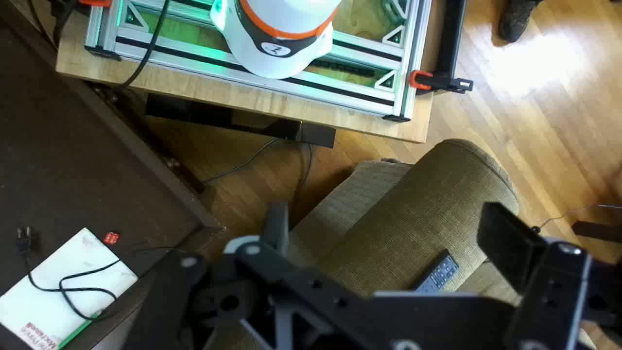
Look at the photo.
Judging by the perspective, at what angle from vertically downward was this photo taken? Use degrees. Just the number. 12
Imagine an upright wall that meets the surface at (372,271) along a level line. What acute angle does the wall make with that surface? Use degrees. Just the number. 57
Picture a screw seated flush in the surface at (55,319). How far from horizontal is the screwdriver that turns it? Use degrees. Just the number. 89
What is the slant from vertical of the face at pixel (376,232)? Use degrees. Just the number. 28
